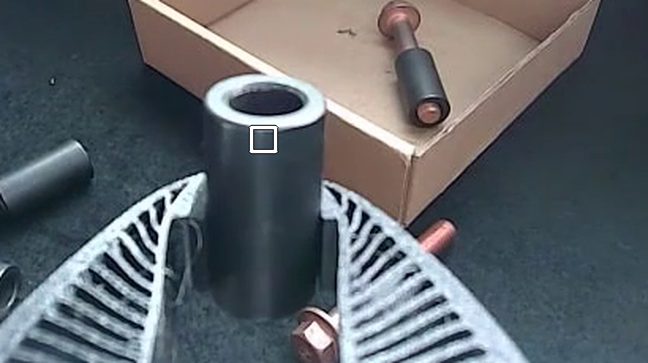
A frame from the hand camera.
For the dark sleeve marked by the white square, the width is 0.7 in.
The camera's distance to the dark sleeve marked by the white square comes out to 4.4 in.
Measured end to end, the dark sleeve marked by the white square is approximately 1.7 in.
